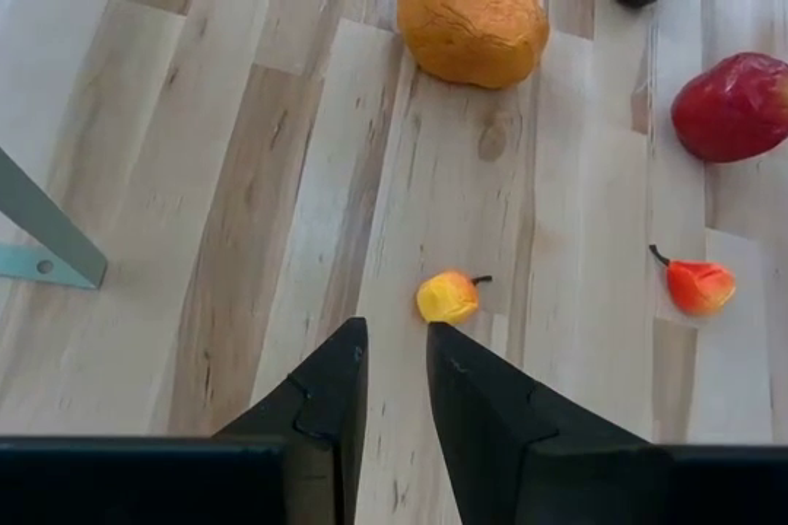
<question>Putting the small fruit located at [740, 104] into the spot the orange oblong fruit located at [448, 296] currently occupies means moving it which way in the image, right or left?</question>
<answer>left</answer>
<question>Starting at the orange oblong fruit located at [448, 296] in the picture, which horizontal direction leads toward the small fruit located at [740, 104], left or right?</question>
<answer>right</answer>
